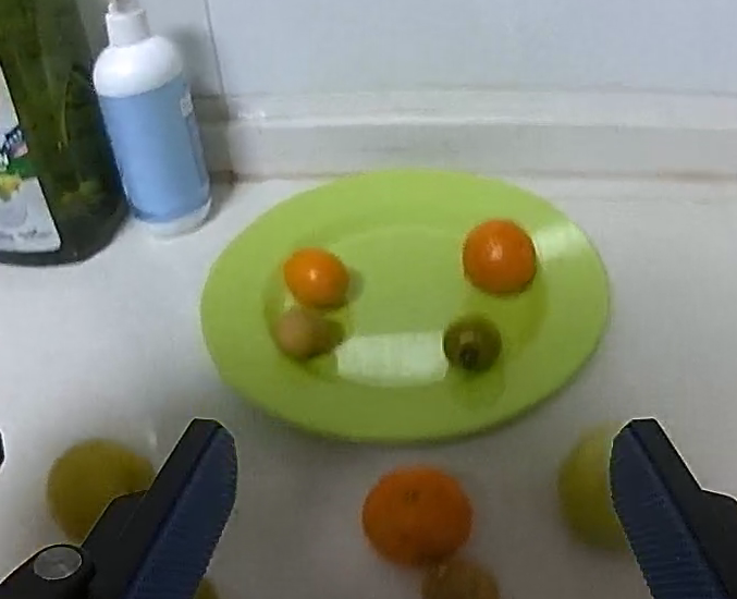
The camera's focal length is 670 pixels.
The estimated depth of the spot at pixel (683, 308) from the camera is 350mm.
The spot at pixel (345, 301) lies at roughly 376mm from the camera.
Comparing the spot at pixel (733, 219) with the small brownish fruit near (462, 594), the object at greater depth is the spot at pixel (733, 219).
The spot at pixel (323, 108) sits 470mm from the camera.
